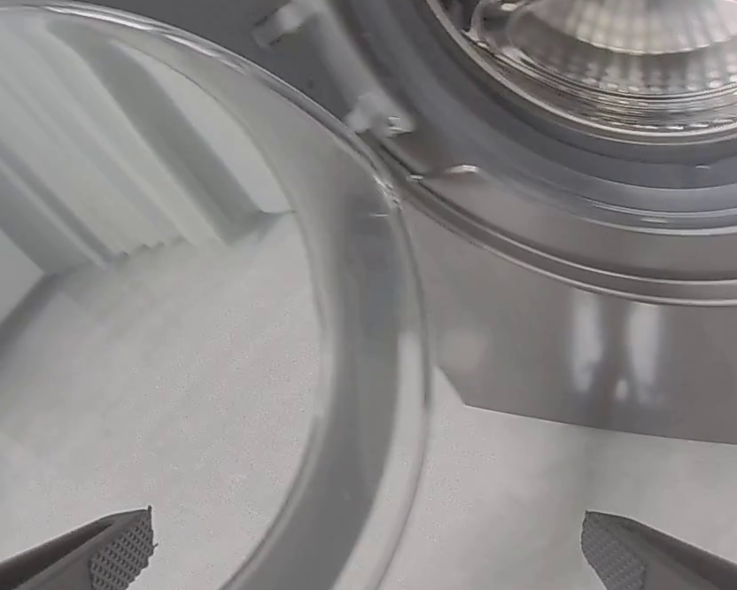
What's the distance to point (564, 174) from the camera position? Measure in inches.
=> I'd estimate 10.7in.
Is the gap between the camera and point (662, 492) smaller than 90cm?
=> Yes
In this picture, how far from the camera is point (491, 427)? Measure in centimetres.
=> It's about 57.5cm away.
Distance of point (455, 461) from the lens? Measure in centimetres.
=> Maybe 56.9cm.
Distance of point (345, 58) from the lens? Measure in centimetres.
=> It's about 27.7cm away.
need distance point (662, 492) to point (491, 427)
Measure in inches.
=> Best guess: 8.8in.
